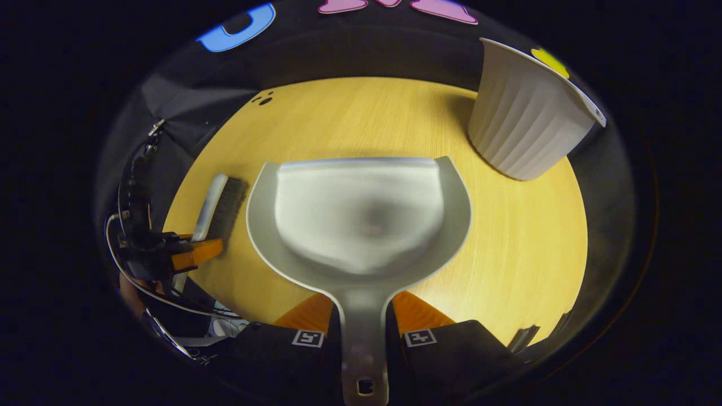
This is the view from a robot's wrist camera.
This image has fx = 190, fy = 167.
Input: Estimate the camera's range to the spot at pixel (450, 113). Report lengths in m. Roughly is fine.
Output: Depth: 0.30 m.
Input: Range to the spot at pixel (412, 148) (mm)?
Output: Roughly 274 mm.
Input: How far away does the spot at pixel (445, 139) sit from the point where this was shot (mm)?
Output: It's about 274 mm away.
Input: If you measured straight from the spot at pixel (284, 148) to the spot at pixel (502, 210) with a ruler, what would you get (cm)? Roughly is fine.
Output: That's roughly 41 cm.
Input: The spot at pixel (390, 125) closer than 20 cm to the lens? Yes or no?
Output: no
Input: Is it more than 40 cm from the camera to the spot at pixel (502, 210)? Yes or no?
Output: no
